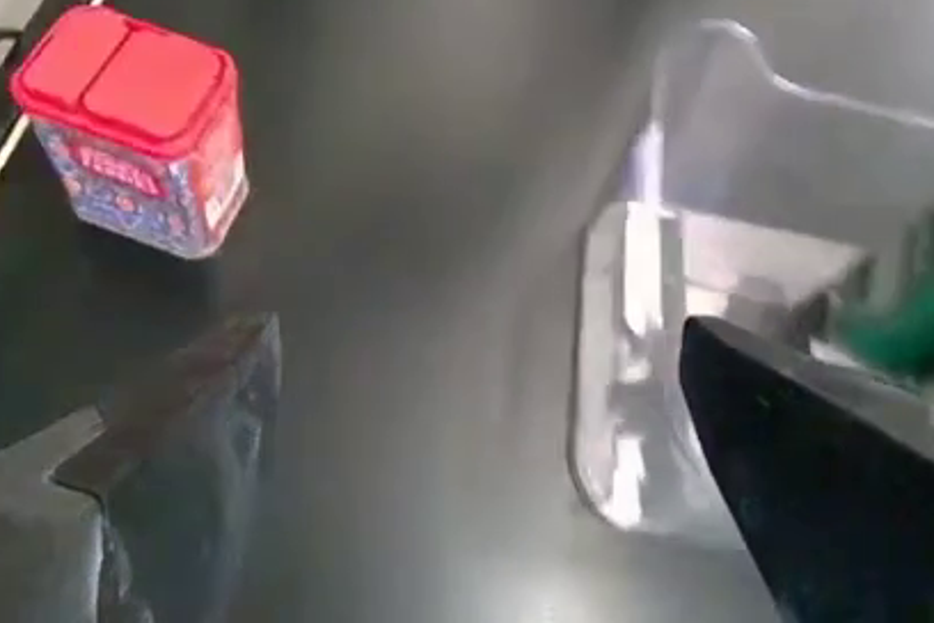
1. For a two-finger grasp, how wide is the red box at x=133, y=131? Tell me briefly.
The width of the red box at x=133, y=131 is 89 mm.
